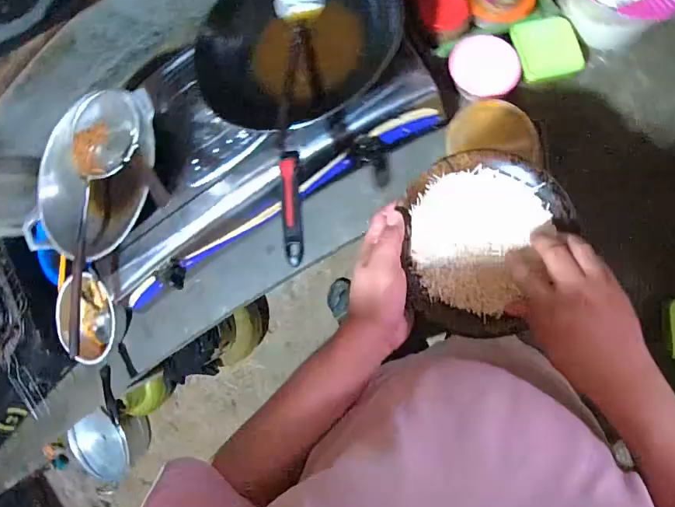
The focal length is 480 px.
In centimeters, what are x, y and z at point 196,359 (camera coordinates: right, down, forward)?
(-43.1, 29.2, 136.3)

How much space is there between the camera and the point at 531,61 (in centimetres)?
72.9

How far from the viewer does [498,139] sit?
0.705 metres

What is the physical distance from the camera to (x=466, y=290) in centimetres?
45.7

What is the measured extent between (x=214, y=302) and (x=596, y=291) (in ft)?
2.422

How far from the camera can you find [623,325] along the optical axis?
351 millimetres

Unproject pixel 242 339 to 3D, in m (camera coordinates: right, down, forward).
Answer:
(-0.308, 0.258, 1.488)

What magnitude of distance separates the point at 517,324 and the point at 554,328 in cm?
7.3

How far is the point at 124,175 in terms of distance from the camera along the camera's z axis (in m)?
0.795

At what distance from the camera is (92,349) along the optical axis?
1.008m

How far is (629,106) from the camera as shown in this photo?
76.0 cm

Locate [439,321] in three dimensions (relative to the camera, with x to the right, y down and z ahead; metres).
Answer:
(0.104, 0.069, 0.474)

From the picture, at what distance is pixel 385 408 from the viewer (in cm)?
38.4

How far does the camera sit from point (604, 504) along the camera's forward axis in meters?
0.248
